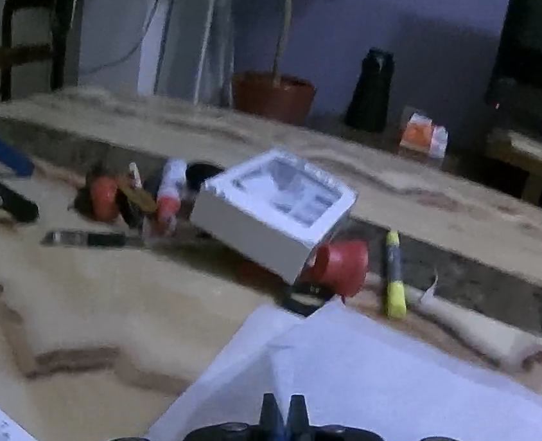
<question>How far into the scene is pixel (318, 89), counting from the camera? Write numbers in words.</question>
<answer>Sixty-six inches.</answer>
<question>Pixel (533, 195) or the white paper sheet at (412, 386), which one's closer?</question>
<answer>The white paper sheet at (412, 386).</answer>
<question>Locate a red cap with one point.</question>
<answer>(341, 263)</answer>
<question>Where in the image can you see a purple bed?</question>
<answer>Not in frame.</answer>
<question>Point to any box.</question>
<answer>(277, 211)</answer>
